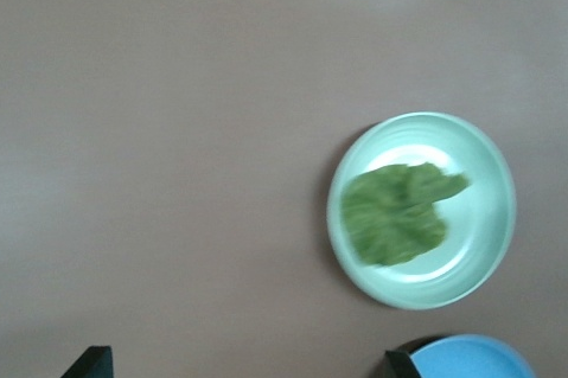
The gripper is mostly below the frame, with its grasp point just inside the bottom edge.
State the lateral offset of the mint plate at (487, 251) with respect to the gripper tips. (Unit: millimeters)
right: 235 mm
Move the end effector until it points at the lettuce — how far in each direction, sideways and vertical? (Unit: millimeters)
right: 134 mm, then up: 19 mm
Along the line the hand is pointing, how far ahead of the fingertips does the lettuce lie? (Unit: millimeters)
approx. 310 mm
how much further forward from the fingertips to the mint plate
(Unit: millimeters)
approx. 325 mm
